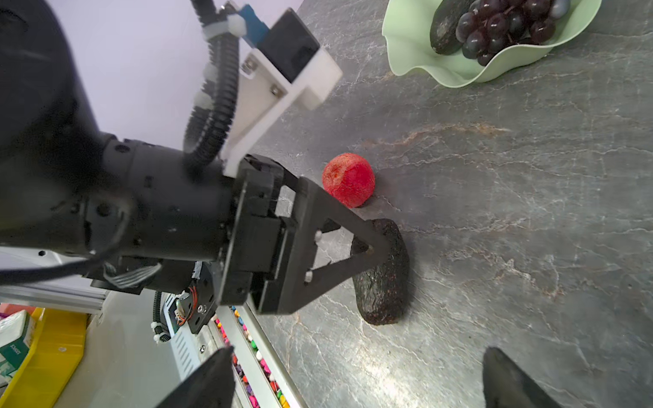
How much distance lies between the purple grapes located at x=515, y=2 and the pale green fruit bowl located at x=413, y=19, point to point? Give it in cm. 12.3 centimeters
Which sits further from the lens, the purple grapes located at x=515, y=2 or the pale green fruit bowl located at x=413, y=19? the pale green fruit bowl
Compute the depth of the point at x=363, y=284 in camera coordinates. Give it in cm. 23.1 centimeters
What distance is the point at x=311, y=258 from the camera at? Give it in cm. 15.6 centimeters
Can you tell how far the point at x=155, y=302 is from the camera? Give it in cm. 52.8 centimeters
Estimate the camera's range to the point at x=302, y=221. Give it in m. 0.147 meters
